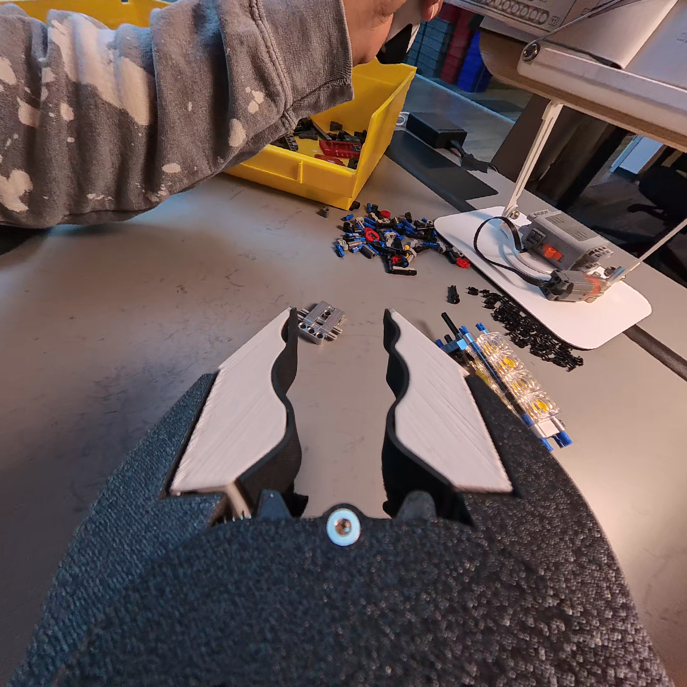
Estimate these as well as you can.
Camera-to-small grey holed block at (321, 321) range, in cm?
23.6 cm.
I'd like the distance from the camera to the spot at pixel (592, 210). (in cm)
213.8 cm.
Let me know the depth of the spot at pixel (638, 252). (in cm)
153.9 cm.
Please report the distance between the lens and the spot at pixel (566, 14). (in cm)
21.0 cm.
